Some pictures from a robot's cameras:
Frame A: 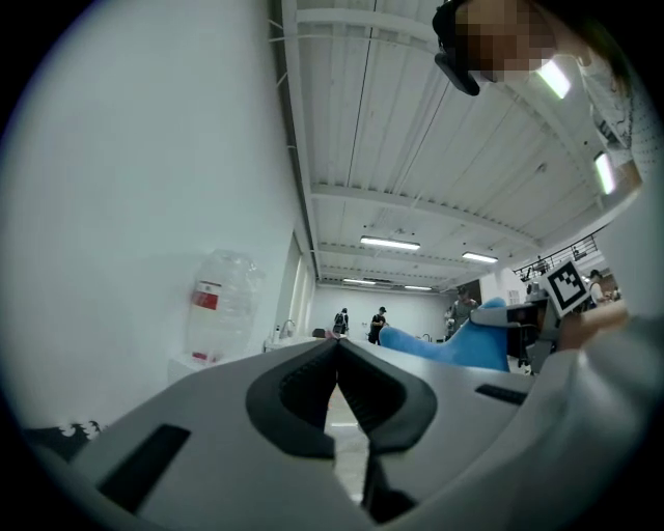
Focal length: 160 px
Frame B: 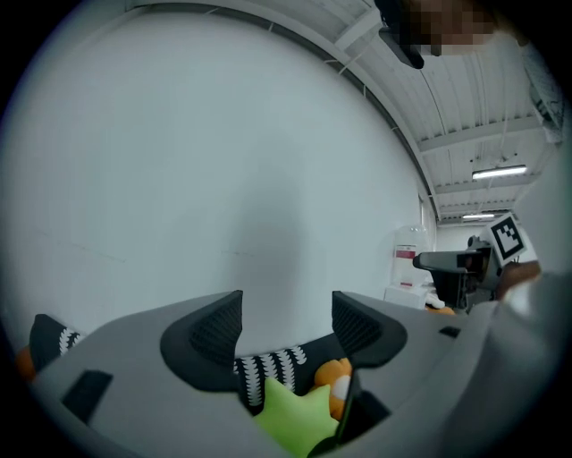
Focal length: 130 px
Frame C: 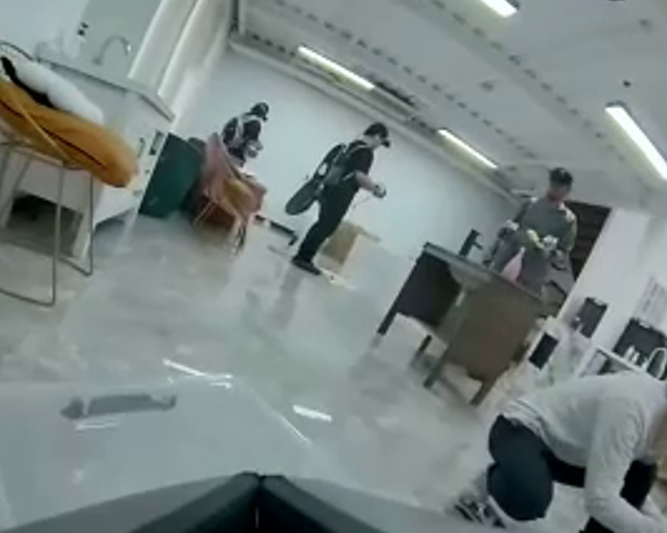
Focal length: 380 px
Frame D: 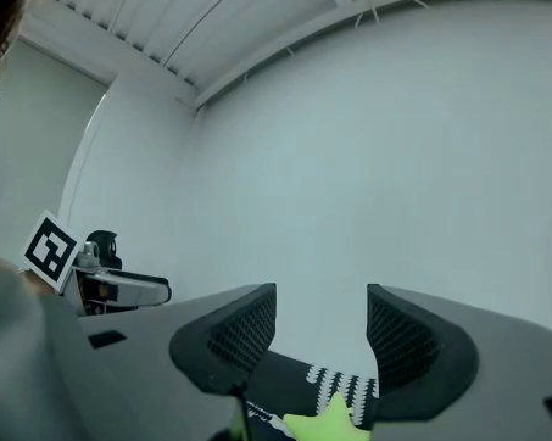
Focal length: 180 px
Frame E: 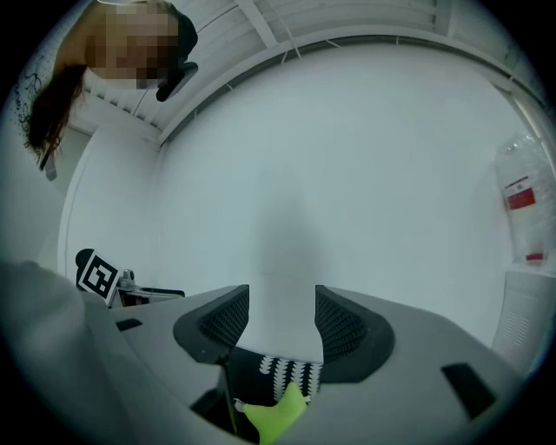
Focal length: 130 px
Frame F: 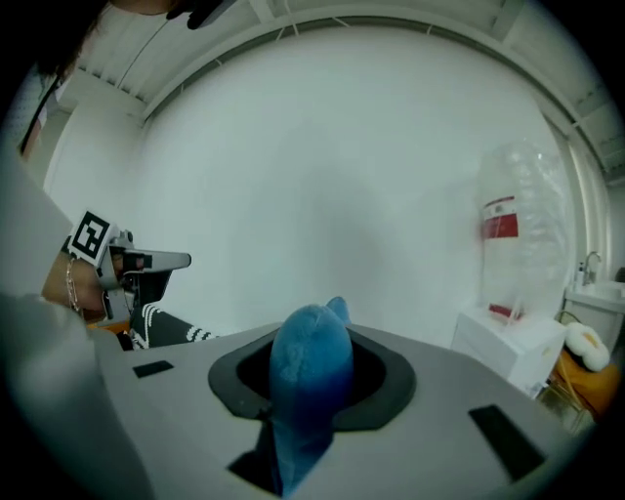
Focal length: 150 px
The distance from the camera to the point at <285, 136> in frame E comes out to 0.6 m.
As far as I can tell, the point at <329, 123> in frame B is 0.6 m from the camera.
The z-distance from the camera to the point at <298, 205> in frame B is 0.5 m.
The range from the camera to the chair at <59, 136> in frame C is 0.9 m.
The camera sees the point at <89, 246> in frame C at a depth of 1.4 m.
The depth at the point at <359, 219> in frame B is 0.7 m.
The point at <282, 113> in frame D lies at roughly 1.1 m from the camera.
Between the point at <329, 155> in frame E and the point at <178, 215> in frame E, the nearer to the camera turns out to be the point at <329, 155> in frame E.
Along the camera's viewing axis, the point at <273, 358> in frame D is 0.8 m out.
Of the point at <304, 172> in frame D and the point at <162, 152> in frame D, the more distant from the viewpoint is the point at <162, 152> in frame D.
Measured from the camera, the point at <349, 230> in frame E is 0.4 m away.
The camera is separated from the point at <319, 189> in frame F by 0.5 m.
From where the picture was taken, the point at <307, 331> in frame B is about 0.5 m away.
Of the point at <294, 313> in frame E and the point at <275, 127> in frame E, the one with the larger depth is the point at <275, 127> in frame E.
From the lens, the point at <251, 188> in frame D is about 1.2 m away.
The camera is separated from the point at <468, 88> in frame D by 0.4 m.
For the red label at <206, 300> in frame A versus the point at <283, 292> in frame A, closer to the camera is the red label at <206, 300> in frame A.
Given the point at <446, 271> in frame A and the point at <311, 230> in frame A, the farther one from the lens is the point at <446, 271> in frame A.
